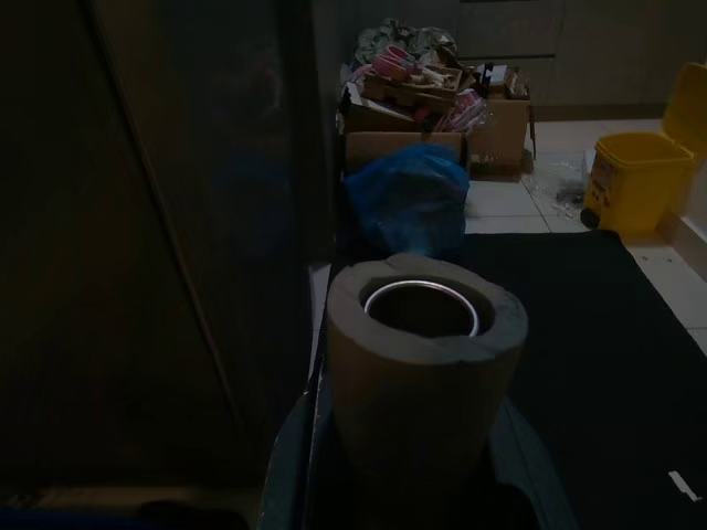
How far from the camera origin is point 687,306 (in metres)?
1.19

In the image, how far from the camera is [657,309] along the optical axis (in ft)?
3.85

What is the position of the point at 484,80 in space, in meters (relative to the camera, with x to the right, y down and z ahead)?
(0.490, -0.683, 1.694)

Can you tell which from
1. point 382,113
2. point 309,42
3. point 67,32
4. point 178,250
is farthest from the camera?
point 382,113

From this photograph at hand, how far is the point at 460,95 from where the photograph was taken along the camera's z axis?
145.5 centimetres

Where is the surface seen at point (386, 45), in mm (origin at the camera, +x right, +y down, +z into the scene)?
(130, -893, 1861)

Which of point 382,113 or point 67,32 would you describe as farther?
point 382,113

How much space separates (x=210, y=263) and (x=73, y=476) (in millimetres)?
621

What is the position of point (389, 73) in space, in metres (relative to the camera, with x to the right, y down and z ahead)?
(0.108, -0.587, 1.405)

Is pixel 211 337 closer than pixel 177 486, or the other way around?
pixel 211 337

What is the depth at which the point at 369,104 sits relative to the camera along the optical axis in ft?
4.62

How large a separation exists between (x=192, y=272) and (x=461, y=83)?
1.33m

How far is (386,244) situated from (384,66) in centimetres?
55.9

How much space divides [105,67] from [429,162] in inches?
39.65

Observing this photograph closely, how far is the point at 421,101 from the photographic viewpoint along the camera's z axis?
1423 mm

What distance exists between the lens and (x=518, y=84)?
1.76 meters

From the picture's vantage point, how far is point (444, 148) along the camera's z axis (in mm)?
1327

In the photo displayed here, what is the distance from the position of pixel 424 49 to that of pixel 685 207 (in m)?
1.17

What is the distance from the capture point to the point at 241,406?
0.70 meters

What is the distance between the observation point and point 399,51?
149.9 centimetres

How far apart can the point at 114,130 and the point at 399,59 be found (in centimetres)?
120.3

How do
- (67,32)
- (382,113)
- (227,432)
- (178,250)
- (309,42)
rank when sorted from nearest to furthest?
(67,32)
(178,250)
(227,432)
(309,42)
(382,113)
